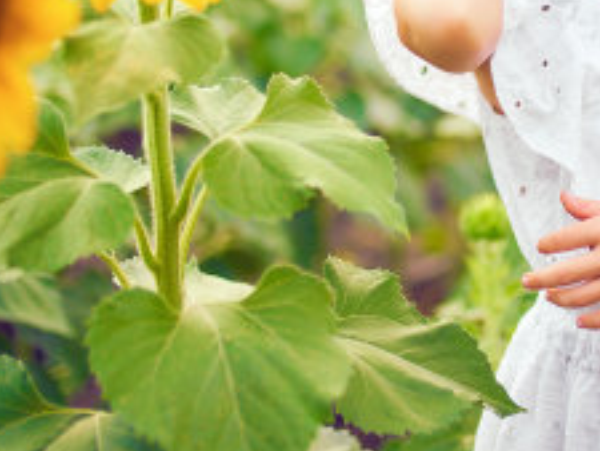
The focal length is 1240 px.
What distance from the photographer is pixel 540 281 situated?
135 centimetres

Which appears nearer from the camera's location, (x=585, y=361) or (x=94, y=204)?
(x=94, y=204)

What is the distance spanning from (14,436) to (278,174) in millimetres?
321

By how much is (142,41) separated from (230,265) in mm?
1736

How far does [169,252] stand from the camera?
3.72ft

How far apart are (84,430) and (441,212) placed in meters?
2.94

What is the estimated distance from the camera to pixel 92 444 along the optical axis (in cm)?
109

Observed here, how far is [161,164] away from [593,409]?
2.15 ft

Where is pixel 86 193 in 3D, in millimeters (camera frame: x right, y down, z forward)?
(-172, -28, 1059)

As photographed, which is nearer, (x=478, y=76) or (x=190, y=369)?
(x=190, y=369)

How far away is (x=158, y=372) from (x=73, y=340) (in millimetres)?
1066

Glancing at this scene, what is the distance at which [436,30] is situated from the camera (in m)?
1.27

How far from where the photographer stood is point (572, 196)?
1376 mm

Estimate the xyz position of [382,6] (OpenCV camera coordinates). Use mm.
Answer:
(99, -266, 1504)

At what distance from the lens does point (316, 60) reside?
289cm

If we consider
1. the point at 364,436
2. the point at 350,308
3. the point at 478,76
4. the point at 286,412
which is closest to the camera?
the point at 286,412

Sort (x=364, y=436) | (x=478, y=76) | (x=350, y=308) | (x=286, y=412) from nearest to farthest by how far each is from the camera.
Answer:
(x=286, y=412) → (x=350, y=308) → (x=478, y=76) → (x=364, y=436)

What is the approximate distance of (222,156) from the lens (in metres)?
1.04

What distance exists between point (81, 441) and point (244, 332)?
182 mm

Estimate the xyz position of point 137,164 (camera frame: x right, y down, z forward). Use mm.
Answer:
(-152, -60, 1222)

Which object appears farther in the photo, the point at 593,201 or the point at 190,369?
the point at 593,201

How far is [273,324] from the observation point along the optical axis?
3.35 feet

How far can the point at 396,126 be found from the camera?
10.0 feet
